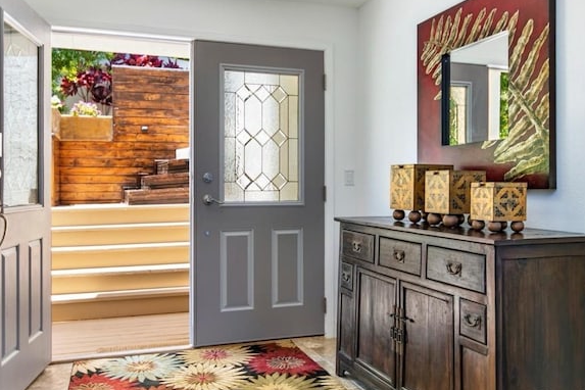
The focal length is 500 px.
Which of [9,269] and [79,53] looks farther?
[79,53]

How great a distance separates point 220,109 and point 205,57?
1.16ft

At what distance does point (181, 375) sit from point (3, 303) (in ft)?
3.38

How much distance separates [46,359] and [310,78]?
2.48 meters

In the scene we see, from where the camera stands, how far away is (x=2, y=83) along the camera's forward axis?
90.6 inches

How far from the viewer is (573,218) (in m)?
2.02

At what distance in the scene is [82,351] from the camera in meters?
3.24

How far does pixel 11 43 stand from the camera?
247 centimetres

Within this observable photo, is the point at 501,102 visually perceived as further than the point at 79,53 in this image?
No

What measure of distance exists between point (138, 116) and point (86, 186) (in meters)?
1.03

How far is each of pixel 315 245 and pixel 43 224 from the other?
1.78 meters

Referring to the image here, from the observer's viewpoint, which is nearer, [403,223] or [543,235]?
[543,235]

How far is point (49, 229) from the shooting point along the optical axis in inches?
117

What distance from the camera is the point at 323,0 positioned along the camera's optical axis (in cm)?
348

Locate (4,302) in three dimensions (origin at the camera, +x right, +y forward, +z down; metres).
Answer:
(-1.37, 2.35, 0.51)

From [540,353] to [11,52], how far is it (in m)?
2.72

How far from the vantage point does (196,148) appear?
3299 millimetres

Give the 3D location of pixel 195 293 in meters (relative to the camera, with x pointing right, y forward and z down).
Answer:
(-0.65, 3.32, 0.66)

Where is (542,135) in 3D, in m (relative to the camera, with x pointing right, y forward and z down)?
(1.05, 2.12, -0.25)

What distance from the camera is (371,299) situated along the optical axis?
2.58m

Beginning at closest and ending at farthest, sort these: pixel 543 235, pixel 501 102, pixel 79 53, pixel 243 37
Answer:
pixel 543 235
pixel 501 102
pixel 243 37
pixel 79 53

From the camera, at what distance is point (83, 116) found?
18.8ft

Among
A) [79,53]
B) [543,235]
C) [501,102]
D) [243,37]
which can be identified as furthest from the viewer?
[79,53]
